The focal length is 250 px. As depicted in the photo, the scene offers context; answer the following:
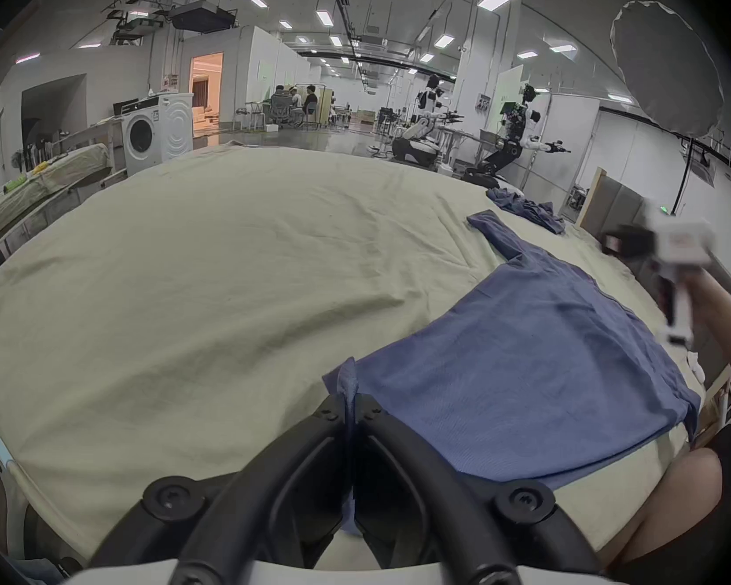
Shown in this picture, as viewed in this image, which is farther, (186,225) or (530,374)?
(186,225)

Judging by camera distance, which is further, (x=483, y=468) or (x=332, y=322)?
(x=332, y=322)

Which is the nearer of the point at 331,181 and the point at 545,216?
the point at 331,181

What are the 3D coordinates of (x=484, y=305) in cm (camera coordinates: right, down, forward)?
(12.6, 1.4, 24.8)

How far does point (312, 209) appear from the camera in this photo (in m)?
0.395

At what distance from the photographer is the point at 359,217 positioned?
398mm

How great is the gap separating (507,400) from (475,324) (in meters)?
0.074

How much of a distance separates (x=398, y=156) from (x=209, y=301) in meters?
4.214

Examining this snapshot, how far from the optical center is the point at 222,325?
185mm

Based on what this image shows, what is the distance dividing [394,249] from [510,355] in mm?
200

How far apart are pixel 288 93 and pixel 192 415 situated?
7.229m

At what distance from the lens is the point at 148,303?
180 mm

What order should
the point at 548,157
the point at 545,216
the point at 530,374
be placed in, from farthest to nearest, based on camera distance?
the point at 548,157, the point at 545,216, the point at 530,374

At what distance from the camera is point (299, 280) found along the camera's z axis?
25.0 cm

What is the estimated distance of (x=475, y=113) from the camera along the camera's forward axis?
453.9cm

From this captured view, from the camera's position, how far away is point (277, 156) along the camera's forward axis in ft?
2.355

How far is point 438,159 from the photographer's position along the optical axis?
3.984 m

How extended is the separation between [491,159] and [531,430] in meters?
2.939

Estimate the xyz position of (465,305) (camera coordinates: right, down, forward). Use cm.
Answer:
(10.3, 1.3, 24.5)

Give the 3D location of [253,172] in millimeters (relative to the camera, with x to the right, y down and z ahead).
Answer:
(-279, -305, 543)

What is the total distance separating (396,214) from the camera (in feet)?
1.463

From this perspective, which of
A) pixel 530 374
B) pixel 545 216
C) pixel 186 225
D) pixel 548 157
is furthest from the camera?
pixel 548 157

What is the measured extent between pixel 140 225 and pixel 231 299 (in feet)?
0.886
